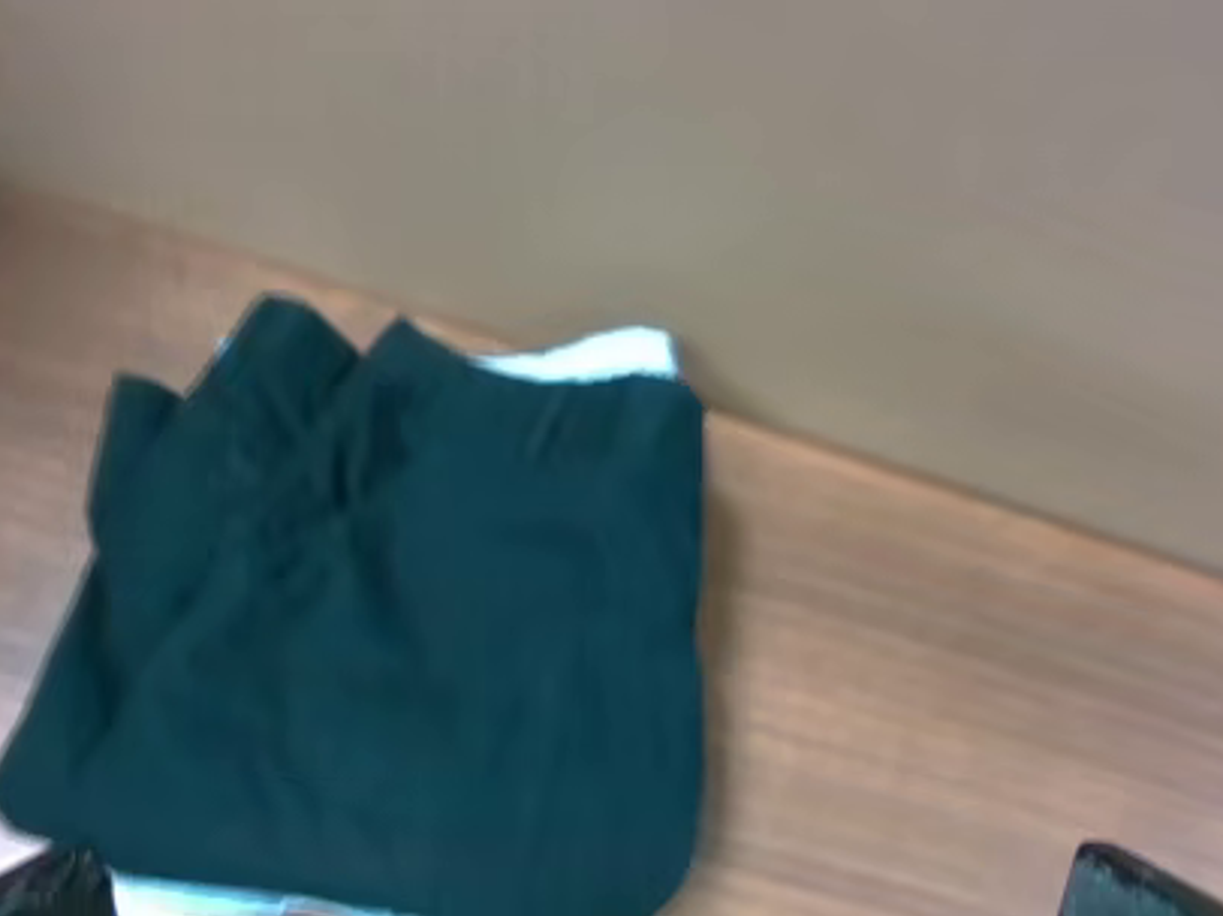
Prompt: The dark garment — depth in m?
Response: 0.394

Prompt: How wide should I open the fingers to get around the dark garment in m?
Response: 0.270

